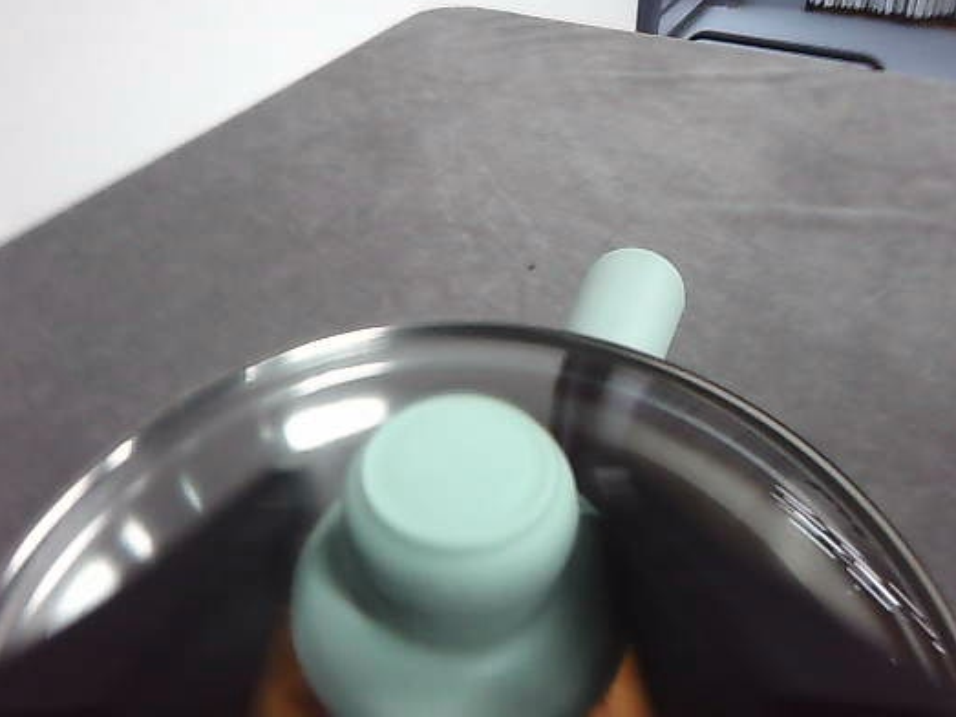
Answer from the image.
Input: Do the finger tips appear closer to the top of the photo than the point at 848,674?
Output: yes
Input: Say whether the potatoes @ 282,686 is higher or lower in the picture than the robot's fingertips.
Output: lower
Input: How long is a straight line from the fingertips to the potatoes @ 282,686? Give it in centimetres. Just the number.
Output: 3.8
